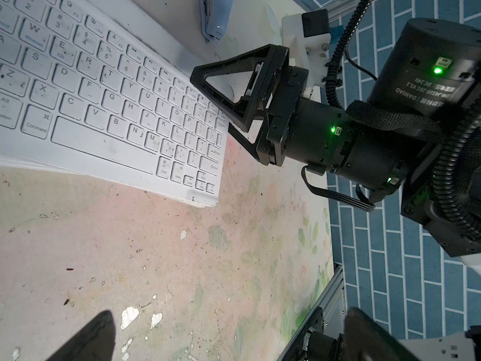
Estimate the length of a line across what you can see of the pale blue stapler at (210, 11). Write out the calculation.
Real size ≈ 4.4 cm
Endpoints: (199, 9), (229, 16)
Size in the image = √((229 − 199)² + (16 − 9)²) = 31 px
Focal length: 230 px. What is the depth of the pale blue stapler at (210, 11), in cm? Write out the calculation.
Depth = focal length × real size / size in the image = 230 × 4.4 / 31 = 32.6 cm
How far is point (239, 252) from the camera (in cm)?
37.7
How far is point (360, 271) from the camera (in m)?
0.737
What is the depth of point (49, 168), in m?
0.185
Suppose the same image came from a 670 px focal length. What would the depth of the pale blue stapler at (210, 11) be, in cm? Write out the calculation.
Depth = focal length × real size / size in the image = 670 × 4.4 / 31 = 95.1 cm
